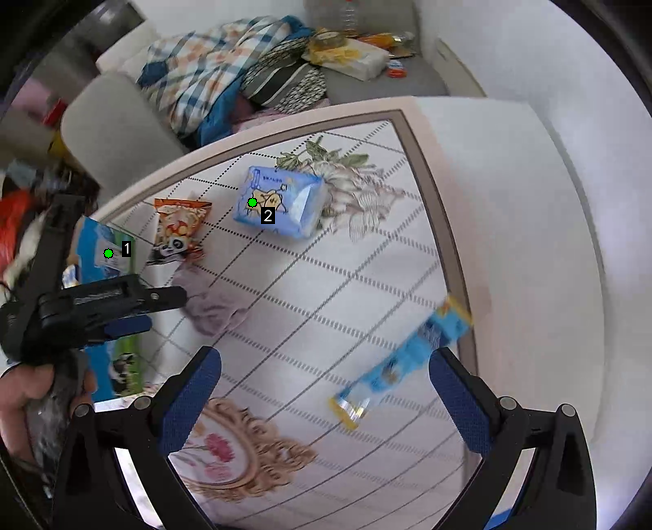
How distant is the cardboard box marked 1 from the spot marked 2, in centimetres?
Between the spot marked 2 and the cardboard box marked 1, the distance is 22.4 centimeters.
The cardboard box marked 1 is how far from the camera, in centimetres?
From where the picture was taken, the cardboard box marked 1 is about 25.2 centimeters away.
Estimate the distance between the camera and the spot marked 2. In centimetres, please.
The camera is separated from the spot marked 2 by 25.5 centimeters.
